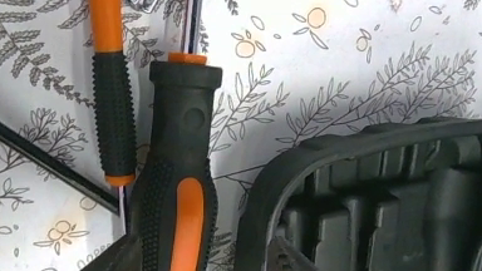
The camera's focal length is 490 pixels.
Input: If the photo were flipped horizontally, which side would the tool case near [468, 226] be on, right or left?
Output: left
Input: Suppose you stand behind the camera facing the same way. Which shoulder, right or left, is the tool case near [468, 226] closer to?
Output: right
